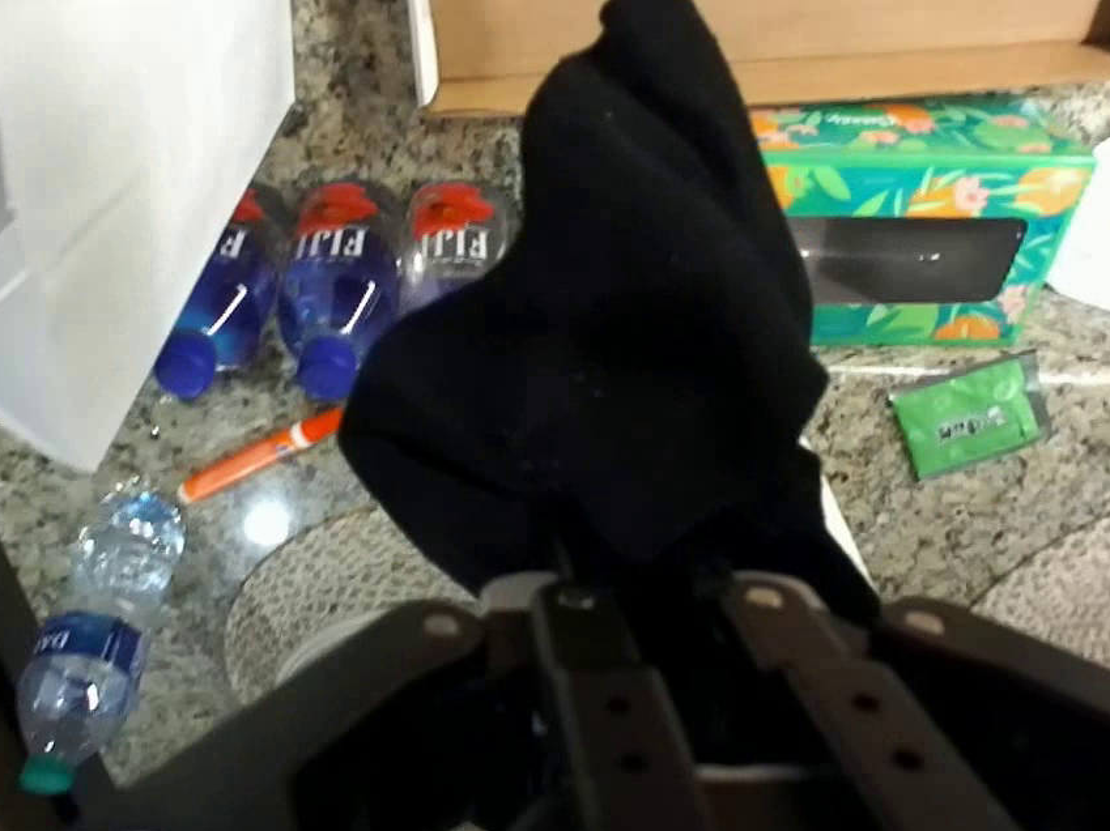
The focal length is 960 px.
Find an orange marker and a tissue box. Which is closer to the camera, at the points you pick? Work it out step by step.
Orange marker: at (313, 429), depth ≈ 58.9 cm
Tissue box: at (928, 187), depth ≈ 51.4 cm
Compare the depths: 51.4 < 58.9
Closer: tissue box
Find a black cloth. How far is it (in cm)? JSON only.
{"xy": [579, 409], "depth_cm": 15.0}
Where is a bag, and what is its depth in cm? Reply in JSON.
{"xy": [33, 250], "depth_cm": 28.2}
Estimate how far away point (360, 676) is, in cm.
11.0
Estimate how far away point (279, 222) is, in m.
0.591
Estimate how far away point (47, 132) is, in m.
0.280
